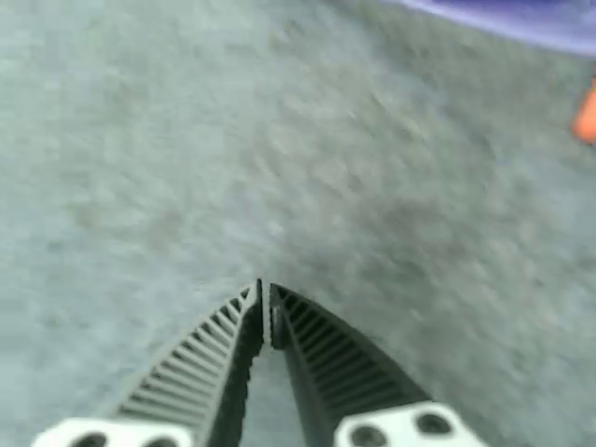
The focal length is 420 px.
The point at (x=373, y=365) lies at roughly 9.2 cm from the camera.
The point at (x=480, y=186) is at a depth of 17.6 cm.
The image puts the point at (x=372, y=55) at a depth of 19.4 cm.
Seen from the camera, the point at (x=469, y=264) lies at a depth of 16.6 cm.
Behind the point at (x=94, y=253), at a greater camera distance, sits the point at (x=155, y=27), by 3.1 cm.
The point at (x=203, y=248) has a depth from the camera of 16.6 cm.
